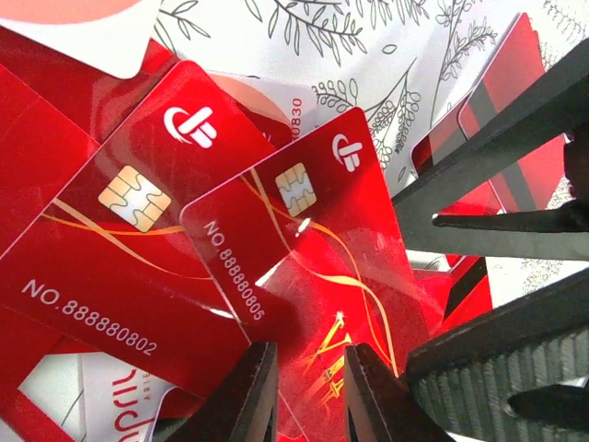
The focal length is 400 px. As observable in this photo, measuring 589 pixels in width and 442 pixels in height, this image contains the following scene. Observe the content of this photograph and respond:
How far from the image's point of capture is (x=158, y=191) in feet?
0.25

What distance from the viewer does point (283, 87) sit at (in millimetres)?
92

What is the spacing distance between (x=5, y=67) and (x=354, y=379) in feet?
0.26

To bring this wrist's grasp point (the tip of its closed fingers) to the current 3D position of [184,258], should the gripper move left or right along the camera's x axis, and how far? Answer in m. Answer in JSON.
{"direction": "left", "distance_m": 0.027}

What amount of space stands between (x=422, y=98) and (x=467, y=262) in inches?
2.72

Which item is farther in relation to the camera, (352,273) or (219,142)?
(352,273)

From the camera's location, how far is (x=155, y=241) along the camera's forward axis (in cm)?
7.8

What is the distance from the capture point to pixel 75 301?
7.3 centimetres

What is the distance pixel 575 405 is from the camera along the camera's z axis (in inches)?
2.57

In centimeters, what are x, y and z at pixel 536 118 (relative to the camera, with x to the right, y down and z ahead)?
(6.1, -2.6, 9.9)

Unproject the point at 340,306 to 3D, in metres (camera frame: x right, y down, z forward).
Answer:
(0.012, 0.023, 0.108)

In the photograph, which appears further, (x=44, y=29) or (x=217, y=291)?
(x=217, y=291)

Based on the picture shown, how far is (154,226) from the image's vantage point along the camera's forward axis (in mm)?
78

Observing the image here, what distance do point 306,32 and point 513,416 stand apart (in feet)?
0.29

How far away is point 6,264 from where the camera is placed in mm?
66

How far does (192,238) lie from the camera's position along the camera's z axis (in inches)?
3.23

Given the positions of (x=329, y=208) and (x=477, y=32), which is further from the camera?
(x=477, y=32)

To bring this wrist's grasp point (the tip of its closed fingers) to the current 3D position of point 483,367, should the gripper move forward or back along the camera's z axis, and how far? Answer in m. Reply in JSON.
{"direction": "back", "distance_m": 0.035}

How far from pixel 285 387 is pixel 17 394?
0.06 metres

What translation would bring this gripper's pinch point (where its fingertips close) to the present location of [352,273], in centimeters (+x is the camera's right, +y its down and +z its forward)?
(1.1, -2.0, 1.2)

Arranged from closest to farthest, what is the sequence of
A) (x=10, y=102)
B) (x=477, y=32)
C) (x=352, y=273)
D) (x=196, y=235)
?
1. (x=10, y=102)
2. (x=196, y=235)
3. (x=352, y=273)
4. (x=477, y=32)

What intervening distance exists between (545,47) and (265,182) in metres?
0.14

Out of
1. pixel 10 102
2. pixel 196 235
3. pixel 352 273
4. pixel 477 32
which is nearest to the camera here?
pixel 10 102

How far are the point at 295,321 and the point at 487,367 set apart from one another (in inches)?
1.96

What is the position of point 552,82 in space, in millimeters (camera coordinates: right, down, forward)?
(67, -36, 101)

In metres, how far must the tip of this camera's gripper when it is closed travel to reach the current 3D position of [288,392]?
0.01

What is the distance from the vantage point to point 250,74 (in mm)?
87
